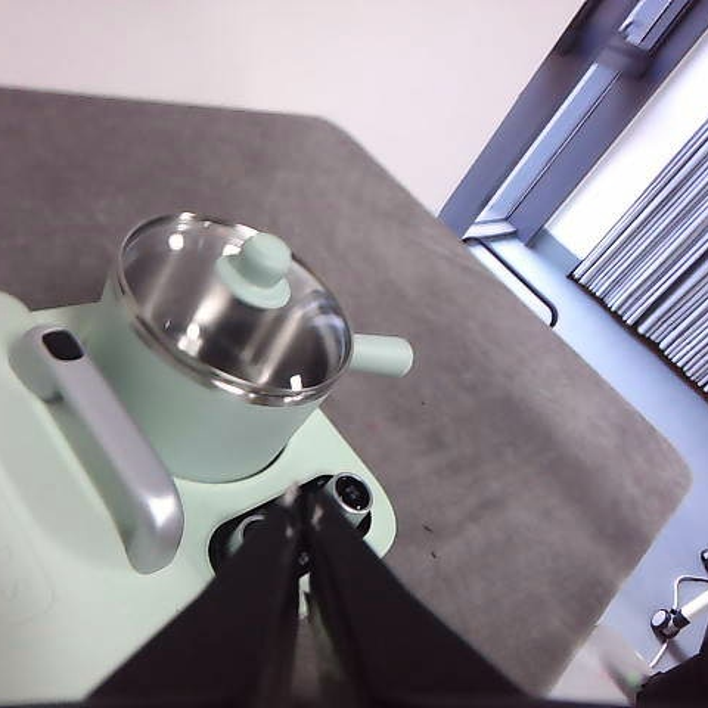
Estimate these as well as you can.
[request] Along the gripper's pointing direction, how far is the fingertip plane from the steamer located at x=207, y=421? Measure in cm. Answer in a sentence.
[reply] The gripper's remaining advance to be level with the steamer located at x=207, y=421 is 23.4 cm.
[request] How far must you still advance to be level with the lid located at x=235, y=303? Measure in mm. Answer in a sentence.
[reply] Measured along the approach axis, the fingertips are short of the lid located at x=235, y=303 by 272 mm.
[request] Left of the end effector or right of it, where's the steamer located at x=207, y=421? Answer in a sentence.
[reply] To bring the tool in line with the steamer located at x=207, y=421, nudge it left.
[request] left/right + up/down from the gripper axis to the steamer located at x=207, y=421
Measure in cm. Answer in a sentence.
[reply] The sideways and vertical offset from the gripper's axis to the steamer located at x=207, y=421 is 5.5 cm left and 9.6 cm down.
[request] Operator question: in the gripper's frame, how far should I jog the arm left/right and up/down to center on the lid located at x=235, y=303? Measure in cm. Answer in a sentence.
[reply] The alignment correction needed for the lid located at x=235, y=303 in the gripper's frame is 4.1 cm left and 3.8 cm down.
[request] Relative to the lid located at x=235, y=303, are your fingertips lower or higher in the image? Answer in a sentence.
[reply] The fingertips are lower in the image.
